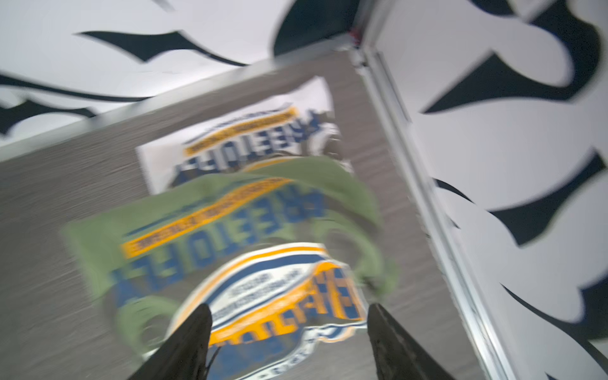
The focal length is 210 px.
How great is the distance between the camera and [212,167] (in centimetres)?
25.3

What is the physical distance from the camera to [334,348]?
24.4 centimetres

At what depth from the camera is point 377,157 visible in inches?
11.13

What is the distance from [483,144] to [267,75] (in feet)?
0.930

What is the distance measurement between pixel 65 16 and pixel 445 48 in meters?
0.394

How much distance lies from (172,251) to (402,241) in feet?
0.824

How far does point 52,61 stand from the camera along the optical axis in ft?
0.727

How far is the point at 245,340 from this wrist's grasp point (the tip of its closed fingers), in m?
0.103

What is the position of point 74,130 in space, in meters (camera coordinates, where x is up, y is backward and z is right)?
(0.077, -0.292, -0.302)

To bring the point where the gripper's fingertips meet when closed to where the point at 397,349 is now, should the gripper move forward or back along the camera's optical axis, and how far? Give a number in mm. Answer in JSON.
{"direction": "back", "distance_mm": 27}

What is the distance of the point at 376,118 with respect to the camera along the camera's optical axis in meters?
0.293

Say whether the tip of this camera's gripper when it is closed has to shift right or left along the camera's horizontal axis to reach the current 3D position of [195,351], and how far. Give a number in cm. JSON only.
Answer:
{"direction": "left", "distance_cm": 3.3}

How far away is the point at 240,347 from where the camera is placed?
167 millimetres

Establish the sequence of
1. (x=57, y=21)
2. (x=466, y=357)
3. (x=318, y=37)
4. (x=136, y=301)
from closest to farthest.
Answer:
(x=136, y=301) → (x=57, y=21) → (x=466, y=357) → (x=318, y=37)

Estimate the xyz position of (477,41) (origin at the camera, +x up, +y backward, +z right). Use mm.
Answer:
(147, -223, 193)

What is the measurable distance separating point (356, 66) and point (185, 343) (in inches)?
13.52

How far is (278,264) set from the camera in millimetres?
168

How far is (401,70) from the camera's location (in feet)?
1.039

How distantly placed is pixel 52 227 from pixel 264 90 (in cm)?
31.9

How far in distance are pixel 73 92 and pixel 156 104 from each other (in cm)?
8.5

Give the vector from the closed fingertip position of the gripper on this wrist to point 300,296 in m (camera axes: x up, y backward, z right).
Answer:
(-0.030, -0.077, 0.006)

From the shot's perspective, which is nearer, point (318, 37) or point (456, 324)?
point (456, 324)

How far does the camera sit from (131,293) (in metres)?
0.161

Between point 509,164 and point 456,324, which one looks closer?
point 509,164

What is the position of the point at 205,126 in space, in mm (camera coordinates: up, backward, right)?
(75, -267, -111)

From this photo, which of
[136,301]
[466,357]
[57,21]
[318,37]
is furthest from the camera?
[318,37]

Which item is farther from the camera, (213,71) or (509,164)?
(213,71)
